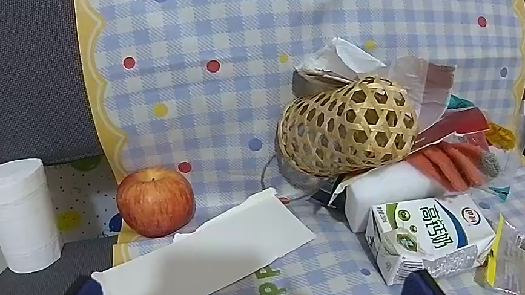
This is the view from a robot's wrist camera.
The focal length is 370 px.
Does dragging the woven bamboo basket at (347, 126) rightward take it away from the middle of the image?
Yes

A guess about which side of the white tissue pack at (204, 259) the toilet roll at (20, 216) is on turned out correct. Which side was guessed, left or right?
Left

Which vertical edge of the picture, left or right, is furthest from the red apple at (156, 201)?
Right

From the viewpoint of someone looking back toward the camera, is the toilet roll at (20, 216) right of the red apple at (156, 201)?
Yes

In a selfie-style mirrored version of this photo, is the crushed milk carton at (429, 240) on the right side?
No

